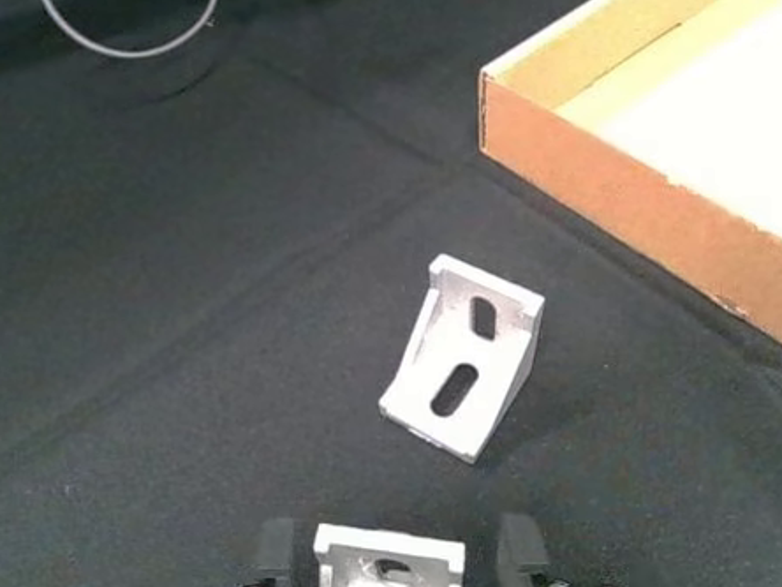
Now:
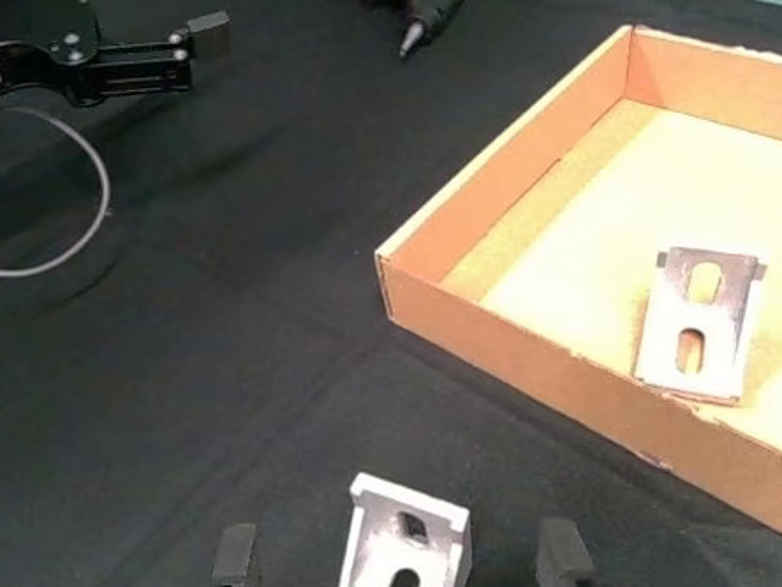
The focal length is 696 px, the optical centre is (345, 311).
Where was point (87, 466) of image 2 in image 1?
[169, 242]
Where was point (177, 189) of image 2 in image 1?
[280, 11]
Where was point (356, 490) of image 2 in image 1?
[435, 269]
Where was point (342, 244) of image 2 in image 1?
[443, 77]
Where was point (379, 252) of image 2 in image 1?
[485, 71]
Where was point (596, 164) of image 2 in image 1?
[719, 33]
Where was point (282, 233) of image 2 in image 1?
[382, 62]
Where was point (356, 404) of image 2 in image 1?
[436, 221]
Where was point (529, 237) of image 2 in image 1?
[635, 92]
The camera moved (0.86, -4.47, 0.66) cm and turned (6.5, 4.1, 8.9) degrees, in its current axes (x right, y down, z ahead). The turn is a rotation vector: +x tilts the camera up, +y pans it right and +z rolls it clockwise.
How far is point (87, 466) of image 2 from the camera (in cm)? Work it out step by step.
Same point in image 1: (169, 242)
Lens distortion: small
With the camera's turn undone = (169, 242) rotated by (-6.5, -4.1, -8.9) degrees = (113, 353)
Shift in y = 353 - 466 = -113 px
Pixels from centre = 353 - 311 = 42 px
Depth = (focal length * move down - pixels from centre * move ahead) / shift = (696 * (-4.47) - 42 * 0.66) / (-113) = (-3111.12 - 27.72) / (-113) = -3138.84 / (-113) = 27.8 cm
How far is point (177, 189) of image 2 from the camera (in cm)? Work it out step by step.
Same point in image 1: (280, 11)
Lens distortion: small
With the camera's turn undone = (280, 11) rotated by (-6.5, -4.1, -8.9) degrees = (195, 114)
Shift in y = 114 - 189 = -75 px
Pixels from centre = 114 - 311 = -197 px
Depth = (focal length * move down - pixels from centre * move ahead) / shift = (696 * (-4.47) - (-197) * 0.66) / (-75) = (-3111.12 - (-130.02)) / (-75) = -2981.1 / (-75) = 39.7 cm
